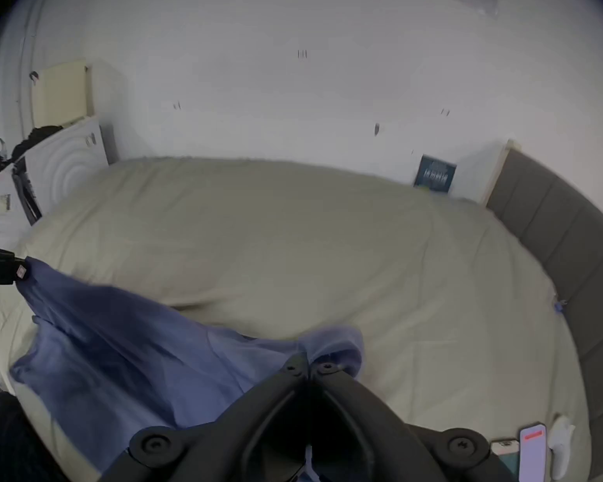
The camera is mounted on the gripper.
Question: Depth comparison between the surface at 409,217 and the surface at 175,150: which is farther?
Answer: Farther: the surface at 175,150

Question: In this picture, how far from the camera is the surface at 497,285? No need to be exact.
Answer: About 371 mm.

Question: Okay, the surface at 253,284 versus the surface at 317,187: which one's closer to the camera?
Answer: Should be the surface at 253,284.

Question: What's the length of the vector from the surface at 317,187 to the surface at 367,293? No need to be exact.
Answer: It's about 437 mm.

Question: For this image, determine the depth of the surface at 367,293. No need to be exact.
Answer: 361 mm, roughly.

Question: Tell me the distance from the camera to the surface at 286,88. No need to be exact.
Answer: About 794 mm.

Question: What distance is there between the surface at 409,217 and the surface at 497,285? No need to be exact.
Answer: My estimate is 307 mm.

